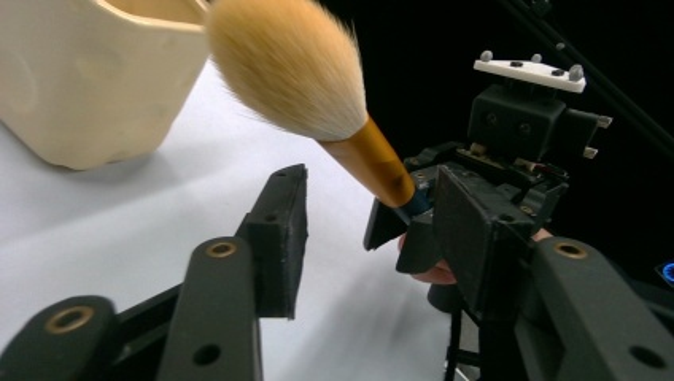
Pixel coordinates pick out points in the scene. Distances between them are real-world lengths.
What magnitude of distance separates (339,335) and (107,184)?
19.1 cm

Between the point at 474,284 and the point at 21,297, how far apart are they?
0.195m

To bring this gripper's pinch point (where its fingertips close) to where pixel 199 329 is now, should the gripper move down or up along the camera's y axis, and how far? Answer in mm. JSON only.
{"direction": "down", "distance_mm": 19}

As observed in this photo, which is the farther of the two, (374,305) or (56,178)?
(374,305)

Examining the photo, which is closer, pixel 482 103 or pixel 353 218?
pixel 482 103

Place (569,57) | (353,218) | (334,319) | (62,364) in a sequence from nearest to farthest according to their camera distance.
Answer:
(62,364) → (334,319) → (353,218) → (569,57)

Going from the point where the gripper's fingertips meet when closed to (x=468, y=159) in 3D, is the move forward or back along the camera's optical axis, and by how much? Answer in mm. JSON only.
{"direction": "forward", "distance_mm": 89}

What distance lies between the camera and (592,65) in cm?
87.6

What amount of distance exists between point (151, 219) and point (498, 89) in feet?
0.750

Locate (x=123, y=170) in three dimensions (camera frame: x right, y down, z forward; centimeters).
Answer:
(-14.6, -1.4, 23.4)

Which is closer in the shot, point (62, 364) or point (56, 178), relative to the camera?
point (62, 364)

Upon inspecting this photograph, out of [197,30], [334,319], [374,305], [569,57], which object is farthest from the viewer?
[569,57]

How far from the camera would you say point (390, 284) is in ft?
1.107

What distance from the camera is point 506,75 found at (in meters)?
0.182

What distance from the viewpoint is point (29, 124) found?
187mm

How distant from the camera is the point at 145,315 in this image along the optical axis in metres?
0.066

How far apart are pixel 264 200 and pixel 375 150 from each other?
33mm

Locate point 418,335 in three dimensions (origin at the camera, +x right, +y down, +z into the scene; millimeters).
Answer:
(75, 133, 315)

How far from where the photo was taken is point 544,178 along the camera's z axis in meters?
0.189

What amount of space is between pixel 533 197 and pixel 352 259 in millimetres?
188

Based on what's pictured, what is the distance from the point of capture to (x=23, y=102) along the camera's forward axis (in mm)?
182

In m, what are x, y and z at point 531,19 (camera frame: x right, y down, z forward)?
(0.492, -0.433, 0.865)

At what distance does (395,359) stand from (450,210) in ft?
0.740

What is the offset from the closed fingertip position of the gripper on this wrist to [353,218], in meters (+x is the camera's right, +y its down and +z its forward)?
(0.008, 0.028, 0.262)

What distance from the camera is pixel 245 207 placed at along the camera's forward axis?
11.24 inches

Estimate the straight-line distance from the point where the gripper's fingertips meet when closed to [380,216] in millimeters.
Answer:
27

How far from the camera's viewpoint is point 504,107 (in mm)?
185
